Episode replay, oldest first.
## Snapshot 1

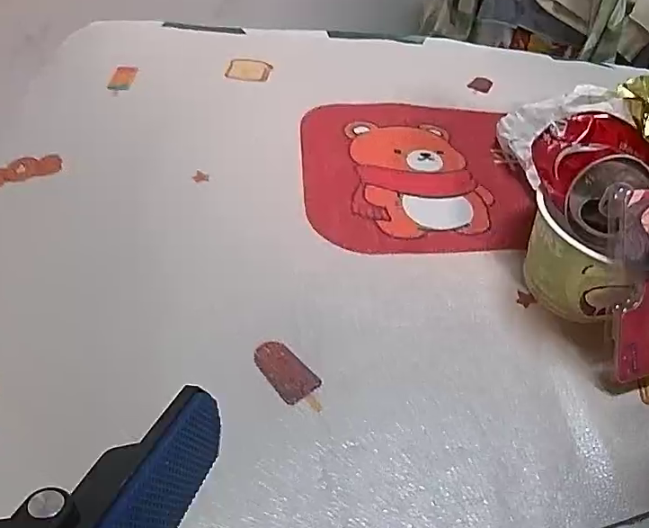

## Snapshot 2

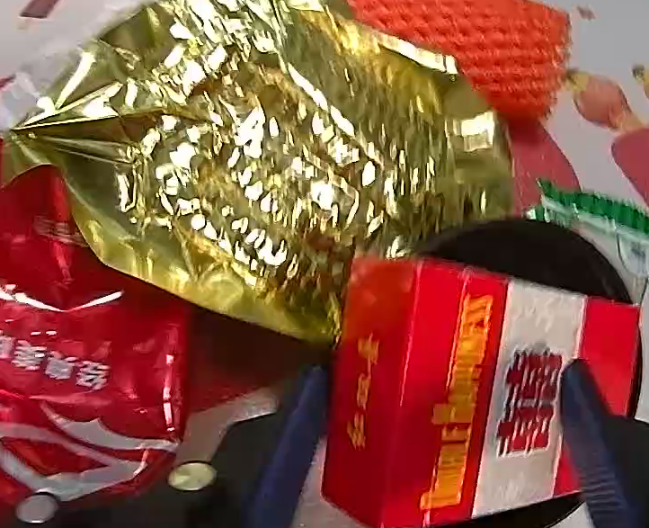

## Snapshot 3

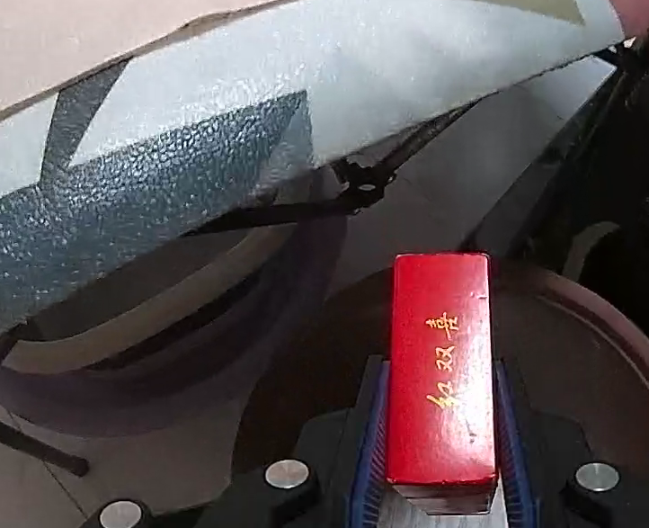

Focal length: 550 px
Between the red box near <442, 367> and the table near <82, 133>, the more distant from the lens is the table.
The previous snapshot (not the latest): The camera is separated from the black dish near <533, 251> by 5.7 inches.
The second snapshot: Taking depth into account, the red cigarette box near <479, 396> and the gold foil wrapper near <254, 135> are 2.9 inches apart.
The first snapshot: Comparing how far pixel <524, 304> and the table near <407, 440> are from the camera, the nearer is the table near <407, 440>.
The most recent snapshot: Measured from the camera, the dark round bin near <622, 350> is 11.5 inches away.
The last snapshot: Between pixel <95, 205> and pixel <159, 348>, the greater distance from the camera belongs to pixel <159, 348>.
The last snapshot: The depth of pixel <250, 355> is 21.8 inches.
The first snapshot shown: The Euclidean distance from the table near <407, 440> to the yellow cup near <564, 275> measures 4.8 inches.
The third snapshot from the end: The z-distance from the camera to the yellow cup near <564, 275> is 10.6 inches.
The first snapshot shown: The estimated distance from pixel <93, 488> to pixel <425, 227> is 11.2 inches.
